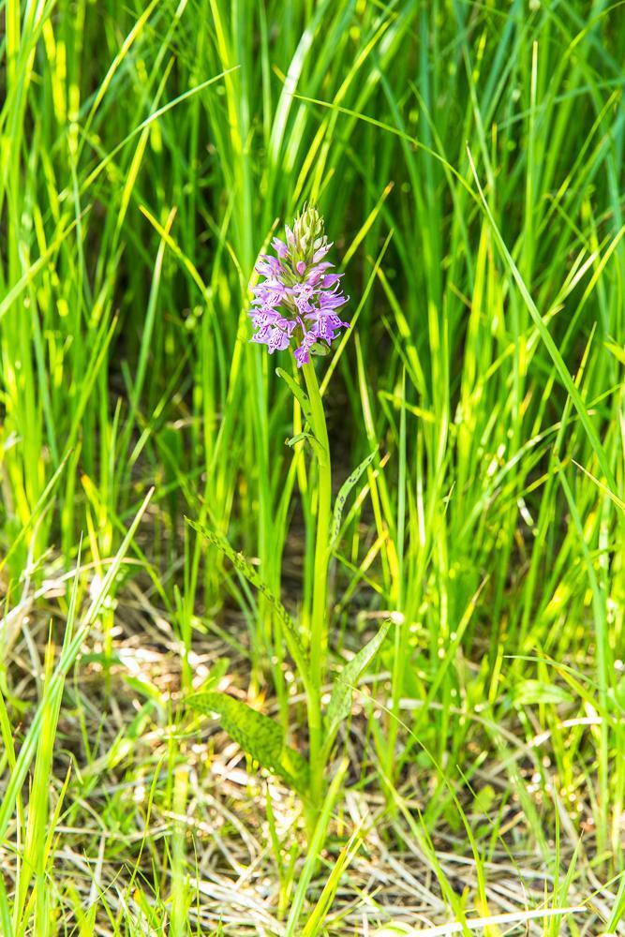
Q1. Any idea how far the green stem near (x=318, y=588) is from point (x=495, y=451)? [cm] Return JSON.
A1. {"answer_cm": 12.5}

Q2. Any idea how far the orchid plant near (x=305, y=332) is from point (x=574, y=718)? [cm] Return JSON.
A2. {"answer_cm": 27.6}

Q3. What's the distance to the orchid plant from the camera position? [cm] Return JSON.
A3. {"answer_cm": 56.1}

Q4. Point (x=136, y=619) and the green stem near (x=318, y=588): which is further from the camera? Return JSON.
A4. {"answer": "point (x=136, y=619)"}

Q5. Find the distance between point (x=12, y=334) and the camera. [cm] Return JSON.
A5. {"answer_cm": 71.1}

